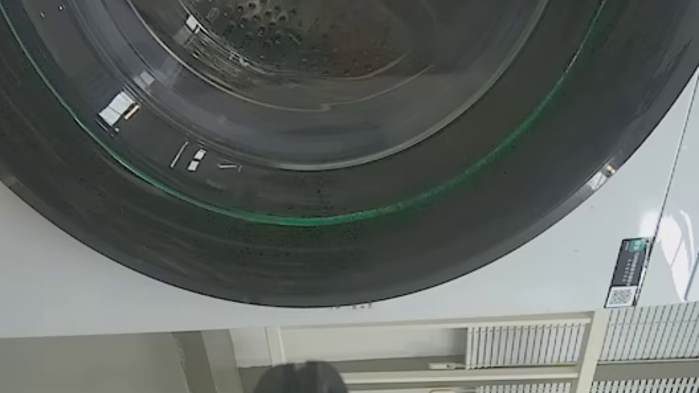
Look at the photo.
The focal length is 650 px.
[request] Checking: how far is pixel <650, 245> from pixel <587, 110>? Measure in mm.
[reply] My estimate is 147 millimeters.
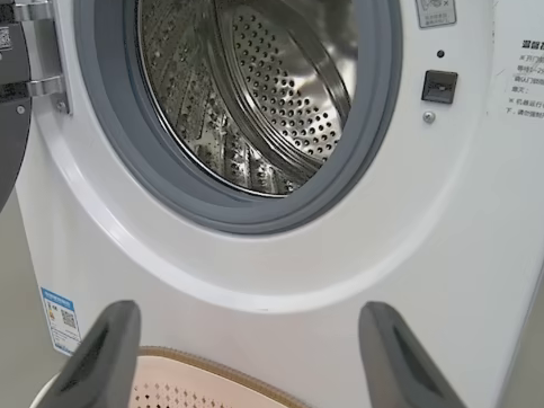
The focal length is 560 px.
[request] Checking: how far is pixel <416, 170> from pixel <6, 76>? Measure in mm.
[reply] My estimate is 379 millimeters.
